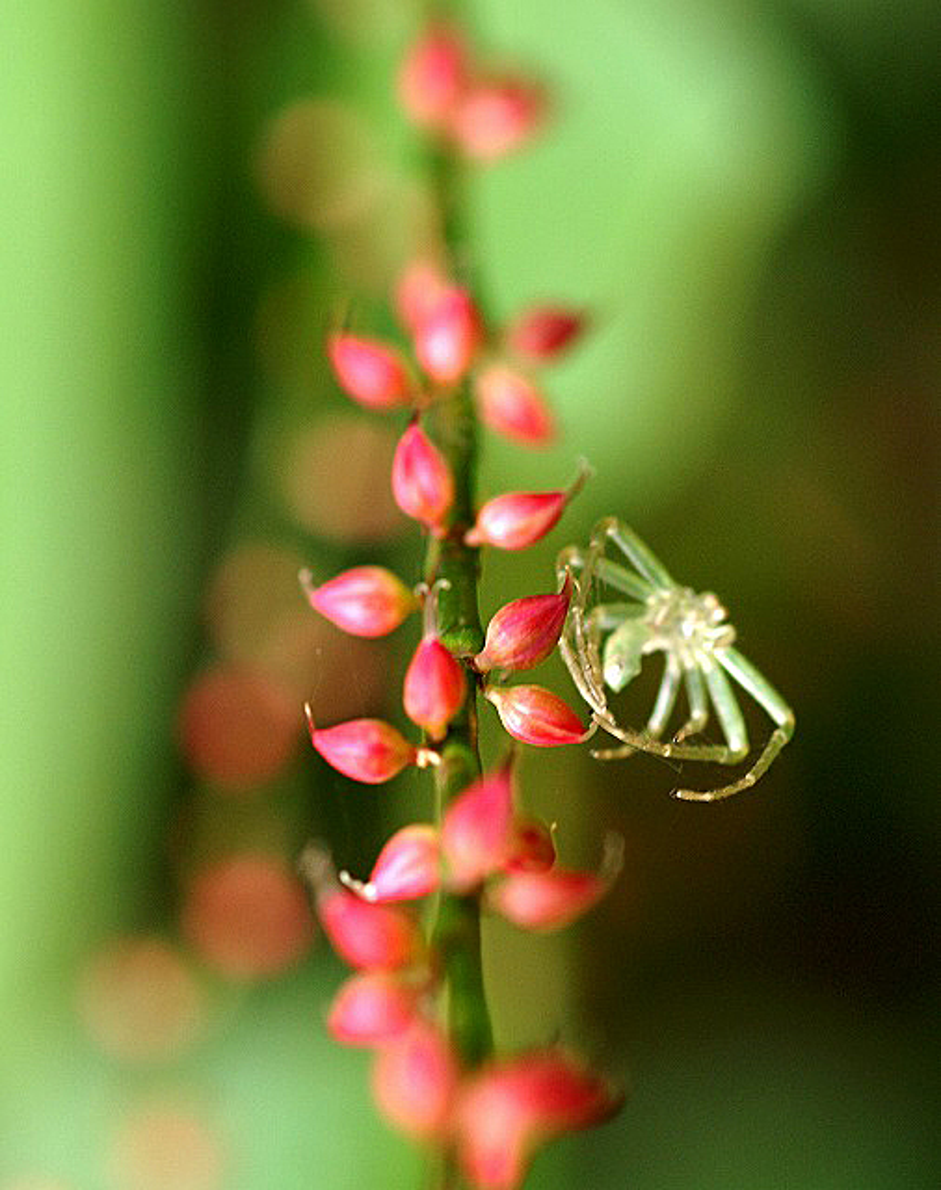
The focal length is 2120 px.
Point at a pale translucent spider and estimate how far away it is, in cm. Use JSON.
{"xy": [681, 647], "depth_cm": 7.5}
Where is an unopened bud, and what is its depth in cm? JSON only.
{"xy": [478, 830], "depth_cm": 5.9}
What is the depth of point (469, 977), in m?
0.061
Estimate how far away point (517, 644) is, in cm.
6.6
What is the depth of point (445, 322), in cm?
8.3
